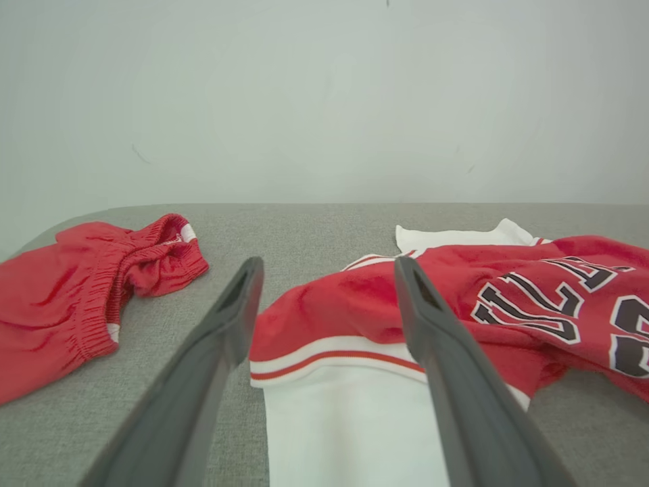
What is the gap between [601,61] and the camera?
0.504 meters

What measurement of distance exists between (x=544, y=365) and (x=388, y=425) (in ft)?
0.313

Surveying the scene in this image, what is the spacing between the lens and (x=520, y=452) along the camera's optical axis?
5.4 cm

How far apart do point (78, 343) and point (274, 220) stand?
0.703ft

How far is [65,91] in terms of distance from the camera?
0.482m

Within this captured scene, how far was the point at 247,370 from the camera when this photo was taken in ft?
0.666

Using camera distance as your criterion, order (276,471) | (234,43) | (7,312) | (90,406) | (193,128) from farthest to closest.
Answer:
(193,128) → (234,43) → (7,312) → (90,406) → (276,471)

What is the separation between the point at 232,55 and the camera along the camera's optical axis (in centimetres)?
47.4

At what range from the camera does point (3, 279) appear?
9.08 inches

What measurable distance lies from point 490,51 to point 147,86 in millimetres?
524

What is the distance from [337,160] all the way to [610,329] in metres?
0.441

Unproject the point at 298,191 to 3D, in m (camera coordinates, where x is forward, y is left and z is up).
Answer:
(0.585, 0.047, 0.092)

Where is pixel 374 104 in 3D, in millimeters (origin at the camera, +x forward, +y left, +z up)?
(520, -78, 222)

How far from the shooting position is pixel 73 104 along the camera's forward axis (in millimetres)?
492

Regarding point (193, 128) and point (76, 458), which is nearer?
point (76, 458)

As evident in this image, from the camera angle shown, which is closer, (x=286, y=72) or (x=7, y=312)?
(x=7, y=312)

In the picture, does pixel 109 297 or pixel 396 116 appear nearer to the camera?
pixel 109 297

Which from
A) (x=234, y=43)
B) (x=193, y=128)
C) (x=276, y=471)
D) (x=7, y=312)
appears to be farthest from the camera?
(x=193, y=128)

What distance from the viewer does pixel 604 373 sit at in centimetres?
18.6

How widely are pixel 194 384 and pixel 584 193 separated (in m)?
0.772

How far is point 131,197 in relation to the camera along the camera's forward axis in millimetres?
571

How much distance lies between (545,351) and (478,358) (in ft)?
0.515

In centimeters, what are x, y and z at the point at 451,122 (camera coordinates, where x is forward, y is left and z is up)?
(54.2, -20.9, 20.0)
